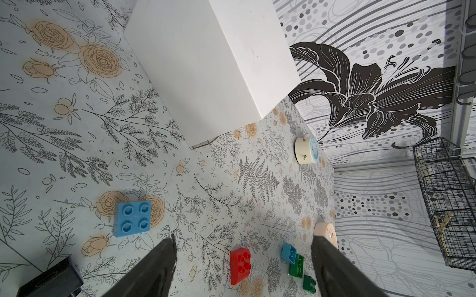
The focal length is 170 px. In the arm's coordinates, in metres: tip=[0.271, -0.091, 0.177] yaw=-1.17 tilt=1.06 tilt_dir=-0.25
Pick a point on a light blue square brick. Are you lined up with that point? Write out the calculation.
Light blue square brick: at (132, 218)
Spot straight below the gripper: (146, 224)
Error right in the picture ≈ -0.014 m
Error up in the picture ≈ 0.006 m
Picture right, in the arm's axes = (cos(yaw), sin(yaw)) = (cos(-1.17), sin(-1.17)) = (0.390, -0.921)
Picture up, in the arm's axes = (-sin(yaw), cos(yaw)) = (0.921, 0.390)
Move = error right * picture right + error up * picture up = -0.014 * (0.390, -0.921) + 0.006 * (0.921, 0.390) = (0.000, 0.015) m
Goal = tip + move = (0.271, -0.091) + (0.000, 0.015) = (0.271, -0.076) m
Distance to move = sqrt(0.000^2 + 0.015^2) = 0.015 m
Lined up (within 0.02 m)? 0.015 < 0.02, so yes
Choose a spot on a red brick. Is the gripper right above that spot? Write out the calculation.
Red brick: at (240, 264)
Spot straight below the gripper: (146, 224)
Error right in the picture ≈ 0.165 m
Error up in the picture ≈ -0.073 m
Picture right, in the arm's axes = (cos(yaw), sin(yaw)) = (cos(-1.17), sin(-1.17)) = (0.390, -0.921)
Picture up, in the arm's axes = (-sin(yaw), cos(yaw)) = (0.921, 0.390)
Move = error right * picture right + error up * picture up = 0.165 * (0.390, -0.921) + (-0.073) * (0.921, 0.390) = (-0.003, -0.180) m
Goal = tip + move = (0.271, -0.091) + (-0.003, -0.180) = (0.268, -0.271) m
Distance to move = sqrt((-0.003)^2 + (-0.180)^2) = 0.180 m
Lined up (within 0.02 m)? 0.180 >= 0.02, so no
